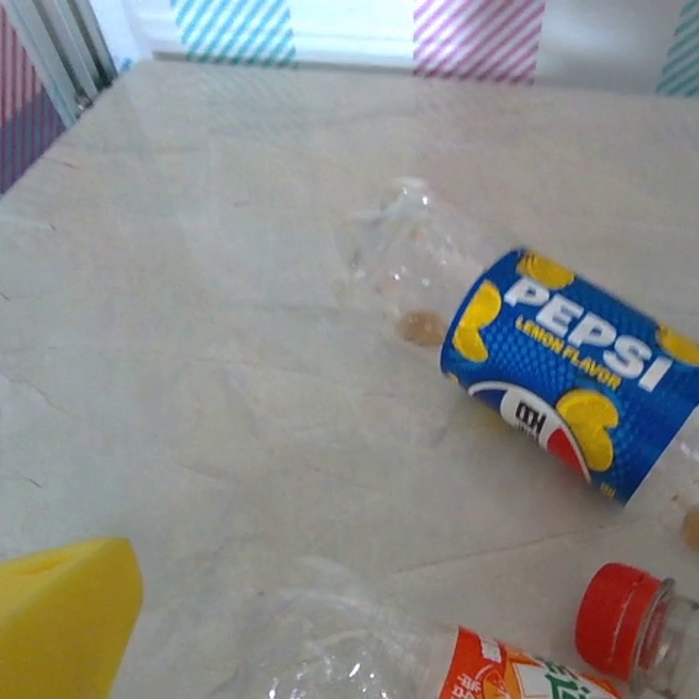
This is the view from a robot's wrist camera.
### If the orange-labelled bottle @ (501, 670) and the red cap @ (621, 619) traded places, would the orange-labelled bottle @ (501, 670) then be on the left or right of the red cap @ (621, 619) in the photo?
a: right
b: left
a

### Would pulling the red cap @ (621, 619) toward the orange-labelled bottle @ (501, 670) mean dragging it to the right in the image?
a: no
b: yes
a

